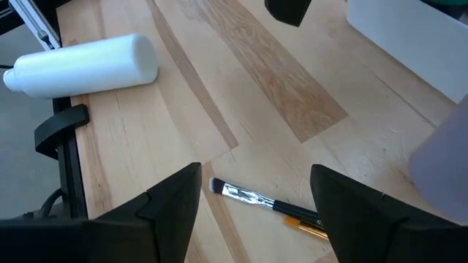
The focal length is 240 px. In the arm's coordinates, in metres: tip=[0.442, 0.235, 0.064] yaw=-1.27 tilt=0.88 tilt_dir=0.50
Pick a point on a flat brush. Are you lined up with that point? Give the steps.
Flat brush: at (252, 197)
Going straight down, the gripper lands at: (271, 204)
Error right in the picture ≈ -0.014 m
Error up in the picture ≈ 0.006 m
Picture right, in the arm's axes = (cos(yaw), sin(yaw)) = (cos(-1.27), sin(-1.27)) = (0.296, -0.955)
Picture up, in the arm's axes = (-sin(yaw), cos(yaw)) = (0.955, 0.296)
Move = error right · picture right + error up · picture up = -0.014 · (0.296, -0.955) + 0.006 · (0.955, 0.296) = (0.002, 0.015) m
New position = tip + move = (0.442, 0.235) + (0.002, 0.015) = (0.444, 0.250) m
Distance to move = √(0.002² + 0.015²) = 0.015 m
Lined up (within 0.02 m)? 0.015 < 0.02, so yes
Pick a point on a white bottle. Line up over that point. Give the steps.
White bottle: at (84, 66)
Going straight down, the gripper lands at: (271, 204)
Error right in the picture ≈ -0.167 m
Error up in the picture ≈ 0.129 m
Picture right, in the arm's axes = (cos(yaw), sin(yaw)) = (cos(-1.27), sin(-1.27)) = (0.296, -0.955)
Picture up, in the arm's axes = (-sin(yaw), cos(yaw)) = (0.955, 0.296)
Move = error right · picture right + error up · picture up = -0.167 · (0.296, -0.955) + 0.129 · (0.955, 0.296) = (0.074, 0.198) m
New position = tip + move = (0.442, 0.235) + (0.074, 0.198) = (0.516, 0.433) m
Distance to move = √(0.074² + 0.198²) = 0.211 m
Lined up before the move (within 0.02 m)? 0.211 ≥ 0.02, so no
